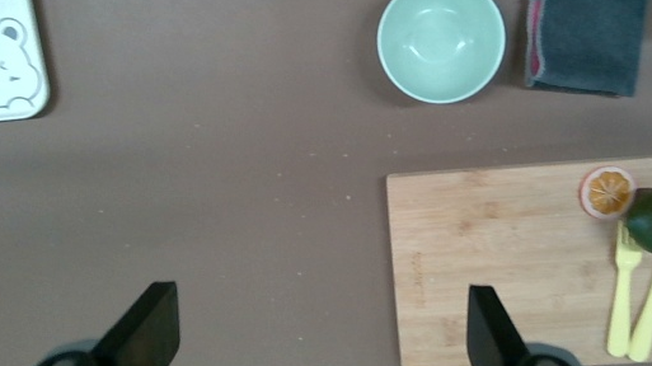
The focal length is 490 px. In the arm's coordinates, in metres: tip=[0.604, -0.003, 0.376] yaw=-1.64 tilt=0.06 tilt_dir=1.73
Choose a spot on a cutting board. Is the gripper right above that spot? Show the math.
Cutting board: at (507, 229)
Where the gripper would land: (366, 127)
Offset right in the image ≈ 0.152 m
Offset up in the image ≈ -0.110 m
Image right, in the arm's axes = (cos(yaw), sin(yaw)) = (cos(-1.64), sin(-1.64)) = (-0.069, -0.998)
Image up, in the arm's axes = (-sin(yaw), cos(yaw)) = (0.998, -0.069)
Move = offset right · image right + offset up · image up = 0.152 · (-0.069, -0.998) + (-0.110) · (0.998, -0.069) = (-0.120, -0.144) m
Goal = tip + move = (0.604, -0.003) + (-0.120, -0.144) = (0.484, -0.147) m
Distance to move = √((-0.120)² + (-0.144)²) = 0.187 m
Lined up (within 0.02 m)? 0.187 ≥ 0.02, so no
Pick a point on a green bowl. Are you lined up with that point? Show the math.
Green bowl: at (440, 36)
Where the gripper would land: (366, 127)
Offset right in the image ≈ 0.076 m
Offset up in the image ≈ 0.098 m
Image right, in the arm's axes = (cos(yaw), sin(yaw)) = (cos(-1.64), sin(-1.64)) = (-0.069, -0.998)
Image up, in the arm's axes = (-sin(yaw), cos(yaw)) = (0.998, -0.069)
Move = offset right · image right + offset up · image up = 0.076 · (-0.069, -0.998) + 0.098 · (0.998, -0.069) = (0.093, -0.083) m
Goal = tip + move = (0.604, -0.003) + (0.093, -0.083) = (0.697, -0.086) m
Distance to move = √(0.093² + (-0.083)²) = 0.125 m
Lined up (within 0.02 m)? 0.125 ≥ 0.02, so no
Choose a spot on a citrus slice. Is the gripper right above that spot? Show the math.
Citrus slice: at (606, 188)
Where the gripper would land: (366, 127)
Offset right in the image ≈ 0.252 m
Offset up in the image ≈ -0.063 m
Image right, in the arm's axes = (cos(yaw), sin(yaw)) = (cos(-1.64), sin(-1.64)) = (-0.069, -0.998)
Image up, in the arm's axes = (-sin(yaw), cos(yaw)) = (0.998, -0.069)
Move = offset right · image right + offset up · image up = 0.252 · (-0.069, -0.998) + (-0.063) · (0.998, -0.069) = (-0.080, -0.247) m
Goal = tip + move = (0.604, -0.003) + (-0.080, -0.247) = (0.524, -0.250) m
Distance to move = √((-0.080)² + (-0.247)²) = 0.260 m
Lined up (within 0.02 m)? 0.260 ≥ 0.02, so no
